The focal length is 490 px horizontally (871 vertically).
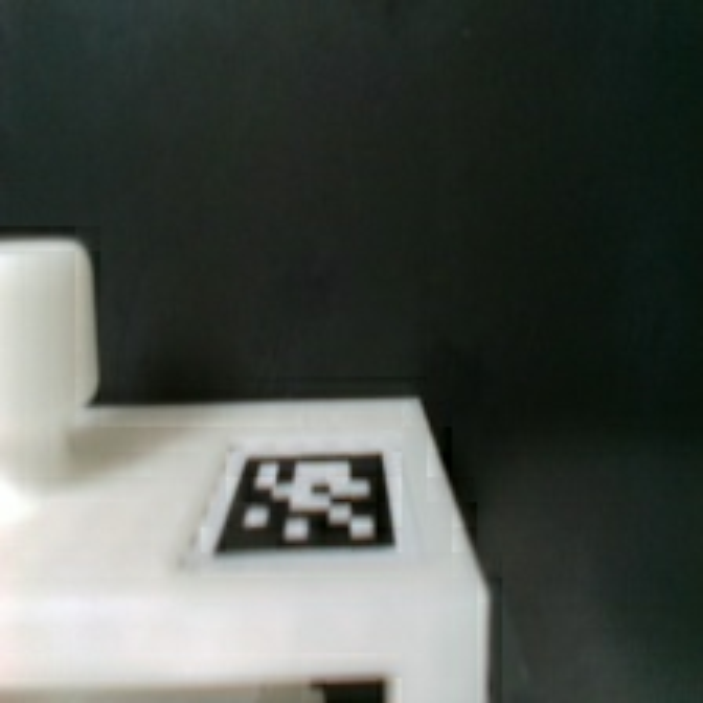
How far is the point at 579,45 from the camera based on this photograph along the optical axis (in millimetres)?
81

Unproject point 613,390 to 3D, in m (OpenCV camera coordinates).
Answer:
(0.046, 0.004, 0.088)

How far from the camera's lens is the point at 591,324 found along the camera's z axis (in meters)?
0.09

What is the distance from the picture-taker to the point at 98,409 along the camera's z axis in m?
0.09

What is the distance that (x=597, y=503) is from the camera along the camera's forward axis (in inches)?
3.58

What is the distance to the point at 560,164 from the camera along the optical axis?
8.4 cm

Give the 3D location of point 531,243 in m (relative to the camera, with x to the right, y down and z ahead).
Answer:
(0.030, -0.010, 0.085)

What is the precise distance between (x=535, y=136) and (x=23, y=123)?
0.287ft

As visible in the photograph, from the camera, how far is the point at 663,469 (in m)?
0.09

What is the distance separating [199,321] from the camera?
0.09 metres

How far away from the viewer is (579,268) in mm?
86

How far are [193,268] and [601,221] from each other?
0.07 m

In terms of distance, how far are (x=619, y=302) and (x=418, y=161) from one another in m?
0.04

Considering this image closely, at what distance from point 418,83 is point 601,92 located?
0.098 ft

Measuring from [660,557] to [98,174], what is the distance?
4.26 inches

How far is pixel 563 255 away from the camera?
0.281ft

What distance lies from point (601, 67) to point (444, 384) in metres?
0.04

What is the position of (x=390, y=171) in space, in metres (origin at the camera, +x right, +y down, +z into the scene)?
(0.006, -0.017, 0.085)
